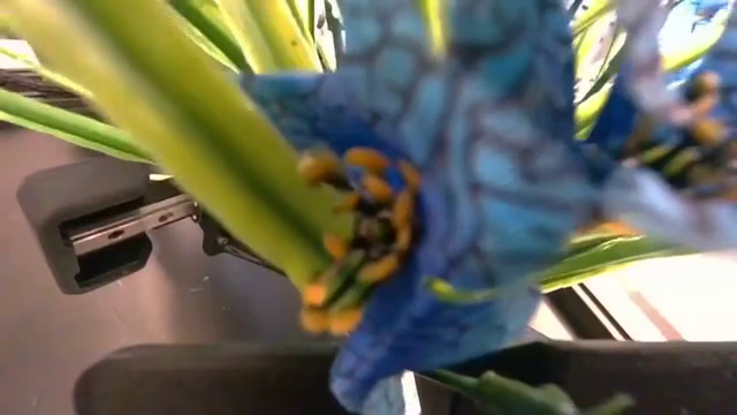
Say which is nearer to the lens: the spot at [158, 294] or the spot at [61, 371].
The spot at [61, 371] is nearer the lens.
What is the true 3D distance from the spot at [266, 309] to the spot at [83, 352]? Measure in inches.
My estimate is 4.4 in.
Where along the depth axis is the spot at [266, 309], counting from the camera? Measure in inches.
I'd say 10.5 in.
